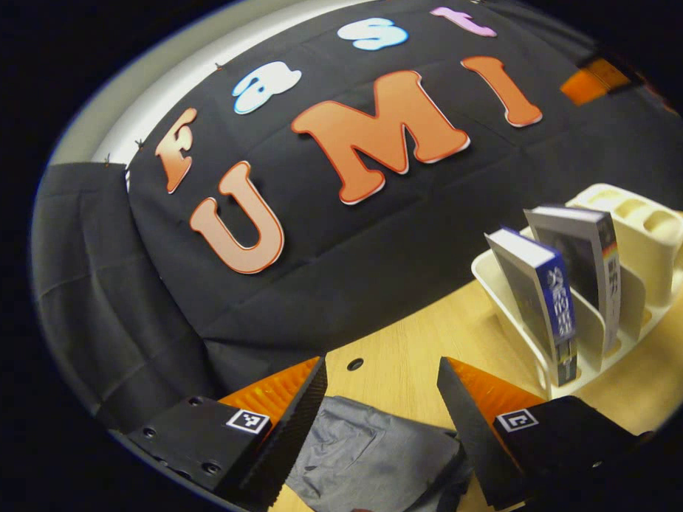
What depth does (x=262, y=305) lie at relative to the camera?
745 millimetres

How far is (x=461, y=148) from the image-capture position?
0.484m

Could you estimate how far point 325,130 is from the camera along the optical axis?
524mm

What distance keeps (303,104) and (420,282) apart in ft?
2.164

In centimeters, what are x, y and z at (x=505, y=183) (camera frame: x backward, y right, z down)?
(-49.7, 43.1, -23.2)

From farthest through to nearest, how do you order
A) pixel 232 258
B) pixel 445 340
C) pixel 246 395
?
pixel 232 258 → pixel 445 340 → pixel 246 395

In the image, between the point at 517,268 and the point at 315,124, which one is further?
the point at 315,124

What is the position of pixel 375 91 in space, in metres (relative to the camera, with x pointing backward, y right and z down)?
(-0.467, 0.064, -0.484)

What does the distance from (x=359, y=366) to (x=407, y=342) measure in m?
0.153

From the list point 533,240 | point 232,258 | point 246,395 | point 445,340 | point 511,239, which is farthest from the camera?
point 232,258

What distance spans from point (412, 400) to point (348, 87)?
2.743ft

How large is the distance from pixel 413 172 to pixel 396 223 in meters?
0.157

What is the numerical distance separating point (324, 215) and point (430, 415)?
1.835ft

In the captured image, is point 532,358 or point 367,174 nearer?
point 532,358

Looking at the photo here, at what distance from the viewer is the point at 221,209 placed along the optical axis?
0.669m

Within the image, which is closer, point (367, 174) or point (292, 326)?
point (367, 174)

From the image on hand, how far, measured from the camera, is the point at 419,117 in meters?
0.471

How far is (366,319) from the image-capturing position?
2.281ft

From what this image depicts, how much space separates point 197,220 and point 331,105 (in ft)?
1.909

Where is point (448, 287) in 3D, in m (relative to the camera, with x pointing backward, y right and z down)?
(-0.619, 0.304, 0.102)

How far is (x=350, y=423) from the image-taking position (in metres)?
0.344

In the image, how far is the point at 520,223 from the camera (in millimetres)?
512

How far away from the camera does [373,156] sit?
0.526m
